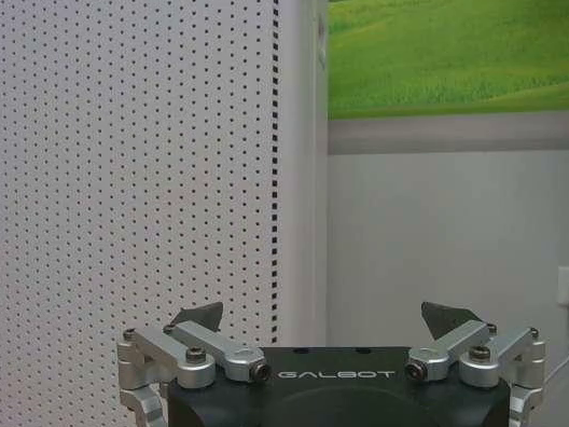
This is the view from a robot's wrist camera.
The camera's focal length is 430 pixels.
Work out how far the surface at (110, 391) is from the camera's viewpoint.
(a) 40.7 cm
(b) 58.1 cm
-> (b)
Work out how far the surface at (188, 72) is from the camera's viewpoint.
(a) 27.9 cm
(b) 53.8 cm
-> (b)
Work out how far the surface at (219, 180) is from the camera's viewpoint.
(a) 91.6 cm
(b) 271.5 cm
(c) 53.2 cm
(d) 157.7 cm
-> (c)
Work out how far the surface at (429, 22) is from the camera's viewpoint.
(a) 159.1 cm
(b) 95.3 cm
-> (b)
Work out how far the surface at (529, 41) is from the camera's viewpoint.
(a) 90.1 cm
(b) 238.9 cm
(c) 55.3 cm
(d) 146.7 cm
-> (a)
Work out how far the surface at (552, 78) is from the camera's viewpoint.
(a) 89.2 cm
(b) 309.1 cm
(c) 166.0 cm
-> (a)
